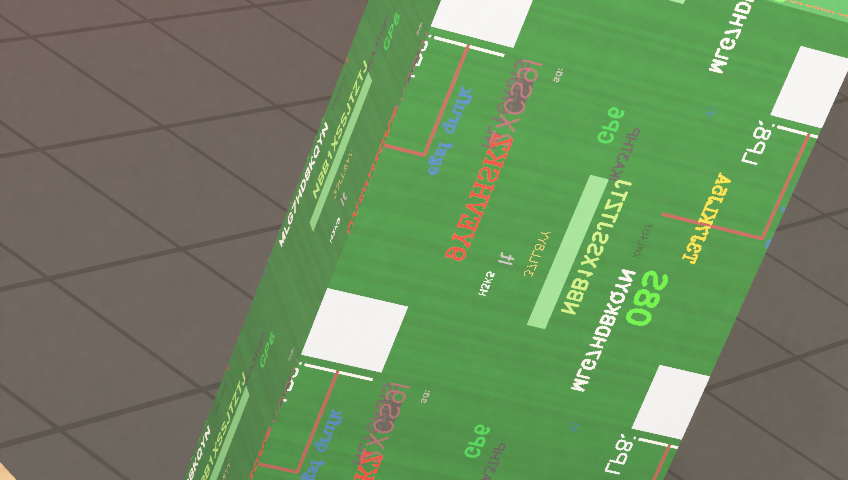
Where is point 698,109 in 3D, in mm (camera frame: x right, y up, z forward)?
(56, 27, 715)

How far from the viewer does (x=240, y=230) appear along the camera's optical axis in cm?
94.7

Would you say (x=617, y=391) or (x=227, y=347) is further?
(x=227, y=347)

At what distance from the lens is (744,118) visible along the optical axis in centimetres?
71.8

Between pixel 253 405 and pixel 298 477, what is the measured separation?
0.064 feet

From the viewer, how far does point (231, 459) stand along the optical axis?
751 mm

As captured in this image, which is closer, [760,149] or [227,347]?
[760,149]

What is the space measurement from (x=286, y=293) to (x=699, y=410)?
236mm

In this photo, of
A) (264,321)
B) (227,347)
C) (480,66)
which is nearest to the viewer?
(480,66)

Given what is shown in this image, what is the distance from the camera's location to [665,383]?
745mm

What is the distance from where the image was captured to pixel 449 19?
69.3 centimetres

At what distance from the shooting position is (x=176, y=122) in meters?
0.996

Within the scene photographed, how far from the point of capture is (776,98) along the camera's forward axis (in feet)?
2.353

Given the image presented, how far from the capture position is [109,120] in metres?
0.981

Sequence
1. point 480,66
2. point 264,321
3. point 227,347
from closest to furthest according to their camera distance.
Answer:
1. point 480,66
2. point 264,321
3. point 227,347

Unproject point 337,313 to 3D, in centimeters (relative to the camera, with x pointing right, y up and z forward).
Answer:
(-1.8, -1.5, 72.0)

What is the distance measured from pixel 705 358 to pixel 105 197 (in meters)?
0.242

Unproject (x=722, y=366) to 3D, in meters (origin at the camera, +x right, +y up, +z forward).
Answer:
(0.084, -0.035, 0.982)

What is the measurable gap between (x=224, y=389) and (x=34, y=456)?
0.057m

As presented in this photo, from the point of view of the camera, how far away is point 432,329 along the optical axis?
2.383 feet

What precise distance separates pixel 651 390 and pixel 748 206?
0.047 metres
